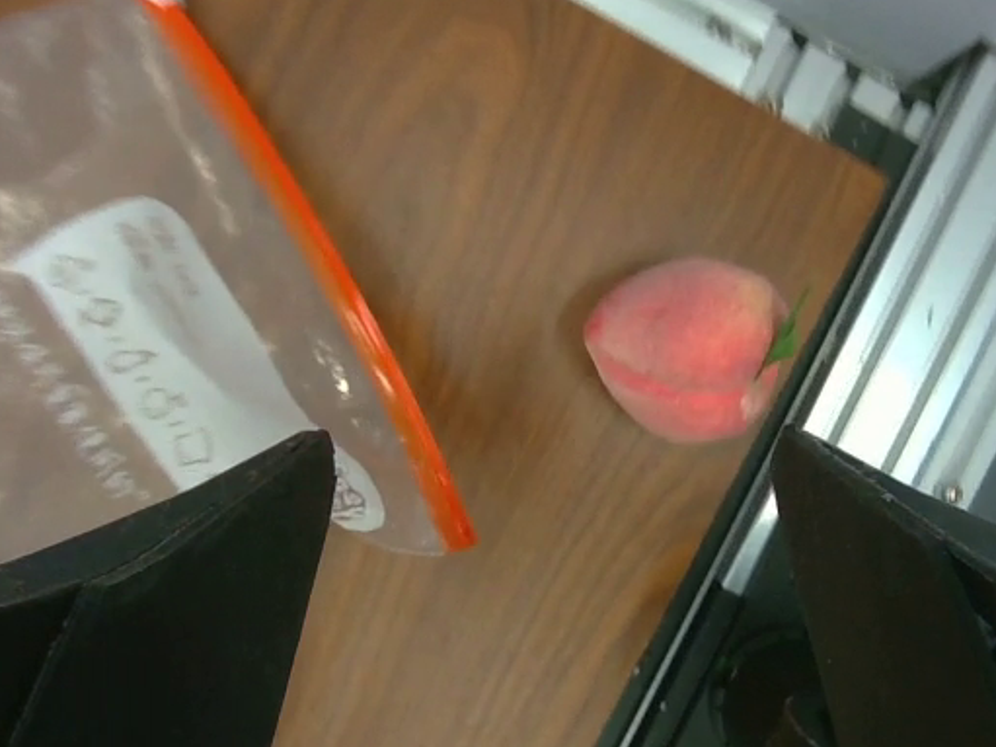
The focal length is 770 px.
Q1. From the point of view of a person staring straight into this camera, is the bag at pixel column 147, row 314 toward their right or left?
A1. right

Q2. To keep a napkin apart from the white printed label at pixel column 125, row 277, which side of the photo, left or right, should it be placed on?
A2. right

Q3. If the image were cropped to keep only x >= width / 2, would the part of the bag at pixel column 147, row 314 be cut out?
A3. yes

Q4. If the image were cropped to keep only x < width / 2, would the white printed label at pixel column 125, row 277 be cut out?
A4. no

